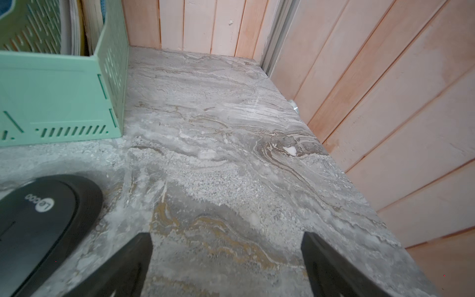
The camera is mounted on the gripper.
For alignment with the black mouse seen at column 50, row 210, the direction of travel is left.
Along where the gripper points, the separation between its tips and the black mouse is 2.5 cm.
